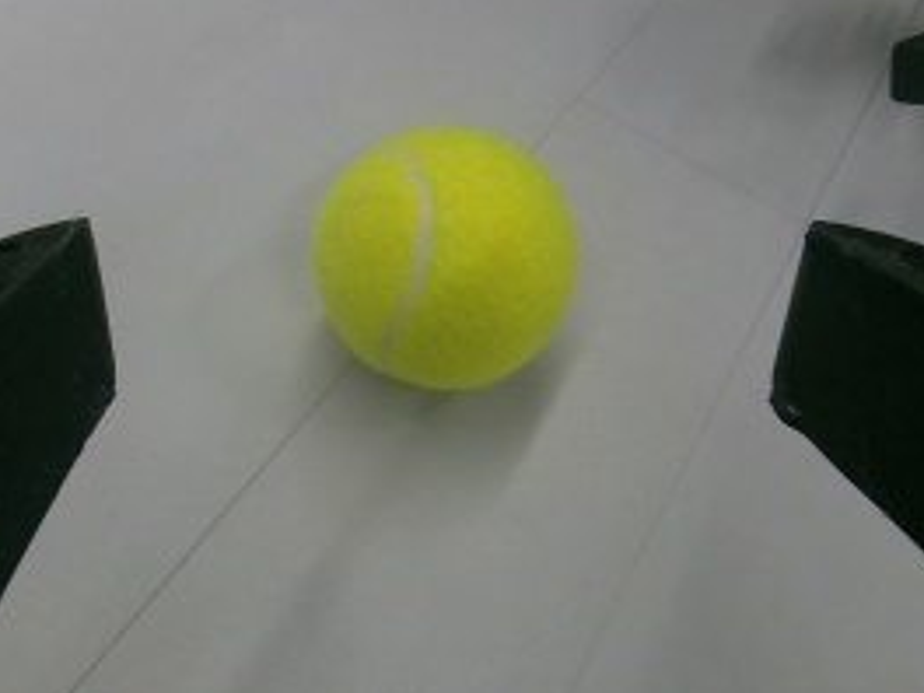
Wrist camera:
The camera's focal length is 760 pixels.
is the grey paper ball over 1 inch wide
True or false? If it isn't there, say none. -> none
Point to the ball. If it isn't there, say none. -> (446, 257)
